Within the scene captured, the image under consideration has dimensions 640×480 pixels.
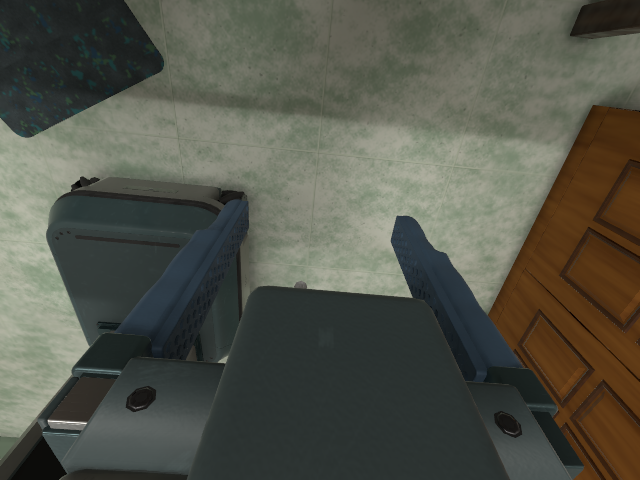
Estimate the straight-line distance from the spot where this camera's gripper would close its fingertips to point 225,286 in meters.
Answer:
0.716

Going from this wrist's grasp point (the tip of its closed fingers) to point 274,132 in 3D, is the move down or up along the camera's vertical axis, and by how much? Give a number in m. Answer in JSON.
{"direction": "up", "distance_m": 0.291}

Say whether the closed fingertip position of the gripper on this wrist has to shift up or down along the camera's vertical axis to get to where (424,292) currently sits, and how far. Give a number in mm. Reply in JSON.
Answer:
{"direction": "down", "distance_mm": 31}

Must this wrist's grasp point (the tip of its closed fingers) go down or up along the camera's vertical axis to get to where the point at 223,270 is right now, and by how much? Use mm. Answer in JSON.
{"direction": "down", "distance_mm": 23}

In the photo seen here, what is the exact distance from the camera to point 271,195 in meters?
0.932

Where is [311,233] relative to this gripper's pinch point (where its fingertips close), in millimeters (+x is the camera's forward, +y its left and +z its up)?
(828, 29, 11)

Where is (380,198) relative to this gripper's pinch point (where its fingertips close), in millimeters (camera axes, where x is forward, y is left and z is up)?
(765, -187, 119)

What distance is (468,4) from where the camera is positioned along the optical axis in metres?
0.696

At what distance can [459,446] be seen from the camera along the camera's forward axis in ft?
0.101

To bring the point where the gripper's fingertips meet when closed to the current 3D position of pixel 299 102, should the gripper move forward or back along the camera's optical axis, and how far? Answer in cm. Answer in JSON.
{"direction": "forward", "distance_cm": 63.4}

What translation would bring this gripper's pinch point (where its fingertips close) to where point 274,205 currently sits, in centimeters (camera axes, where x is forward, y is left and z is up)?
(78.0, 14.5, 9.9)

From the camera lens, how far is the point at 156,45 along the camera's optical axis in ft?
2.435

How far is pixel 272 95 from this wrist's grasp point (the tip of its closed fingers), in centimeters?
73.9

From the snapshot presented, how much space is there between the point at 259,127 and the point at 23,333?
4.374 feet

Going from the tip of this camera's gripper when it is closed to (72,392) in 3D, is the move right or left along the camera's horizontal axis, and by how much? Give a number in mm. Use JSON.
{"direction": "left", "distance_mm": 52}

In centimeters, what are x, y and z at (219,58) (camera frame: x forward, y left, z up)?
(75.4, 25.3, 45.7)

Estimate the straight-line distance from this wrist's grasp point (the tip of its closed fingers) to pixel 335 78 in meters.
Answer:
0.730

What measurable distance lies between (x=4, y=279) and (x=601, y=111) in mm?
1973

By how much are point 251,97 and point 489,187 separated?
74.1 cm

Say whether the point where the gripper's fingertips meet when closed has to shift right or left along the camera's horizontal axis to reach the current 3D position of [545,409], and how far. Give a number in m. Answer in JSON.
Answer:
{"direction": "right", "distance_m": 0.052}
